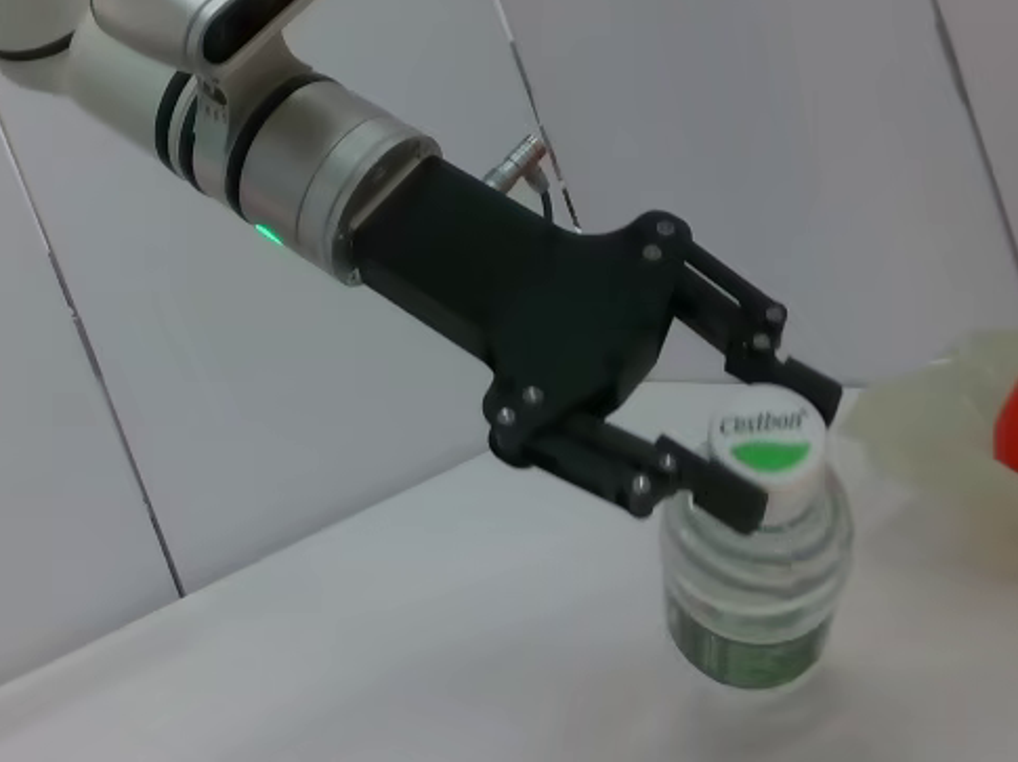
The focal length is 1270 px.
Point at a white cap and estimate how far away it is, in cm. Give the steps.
Pixel: (769, 435)
Opposite edges: (738, 394), (811, 499)
Span in the image = sqrt((811 - 738)^2 + (499 - 394)^2) = 128 px
Physical span: about 4.0 cm
Distance = focal length * physical span / span in the image = 1270 * 4.0 / 128 = 39.7 cm
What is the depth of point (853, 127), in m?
0.752
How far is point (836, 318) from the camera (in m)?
0.822
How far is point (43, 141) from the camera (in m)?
0.885
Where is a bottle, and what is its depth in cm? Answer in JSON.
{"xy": [750, 599], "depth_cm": 43.6}
